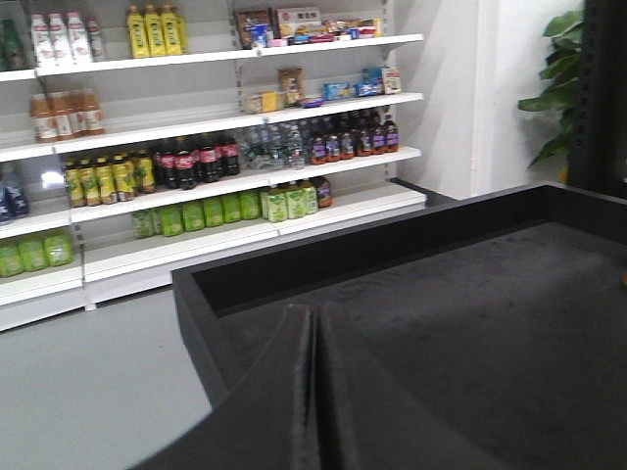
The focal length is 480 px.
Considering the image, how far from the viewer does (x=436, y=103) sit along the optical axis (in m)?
2.690

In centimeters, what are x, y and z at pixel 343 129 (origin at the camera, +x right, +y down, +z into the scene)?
(17.3, -47.6, 256.3)

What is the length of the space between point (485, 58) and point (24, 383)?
2.337m

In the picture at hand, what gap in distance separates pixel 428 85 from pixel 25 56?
196.6cm

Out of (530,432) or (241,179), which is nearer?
(530,432)

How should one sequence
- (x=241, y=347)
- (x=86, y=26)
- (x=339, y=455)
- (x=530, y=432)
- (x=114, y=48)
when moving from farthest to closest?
1. (x=114, y=48)
2. (x=86, y=26)
3. (x=241, y=347)
4. (x=530, y=432)
5. (x=339, y=455)

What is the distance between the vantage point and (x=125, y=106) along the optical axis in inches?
90.38

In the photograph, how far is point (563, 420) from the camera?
48.0 centimetres

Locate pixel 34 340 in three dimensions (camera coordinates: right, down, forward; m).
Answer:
(-1.083, 0.475, 1.928)

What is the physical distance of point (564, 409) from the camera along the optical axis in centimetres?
49.2

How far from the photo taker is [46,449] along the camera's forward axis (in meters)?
1.388

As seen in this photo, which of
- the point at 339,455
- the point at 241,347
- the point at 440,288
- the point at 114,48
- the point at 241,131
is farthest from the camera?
the point at 241,131

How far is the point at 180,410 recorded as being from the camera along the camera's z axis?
4.902 feet

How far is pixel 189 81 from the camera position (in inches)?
93.89

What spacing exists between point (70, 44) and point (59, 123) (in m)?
0.323

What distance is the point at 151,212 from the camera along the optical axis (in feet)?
7.896

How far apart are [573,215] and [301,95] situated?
6.015 feet

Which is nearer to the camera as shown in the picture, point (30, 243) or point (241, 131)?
point (30, 243)

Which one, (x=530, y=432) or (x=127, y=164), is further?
(x=127, y=164)

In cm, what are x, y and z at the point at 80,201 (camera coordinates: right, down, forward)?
(-100.9, -8.1, 214.9)

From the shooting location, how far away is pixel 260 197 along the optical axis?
2522mm

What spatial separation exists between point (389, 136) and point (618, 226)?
1.839m

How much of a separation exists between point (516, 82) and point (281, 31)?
1176mm
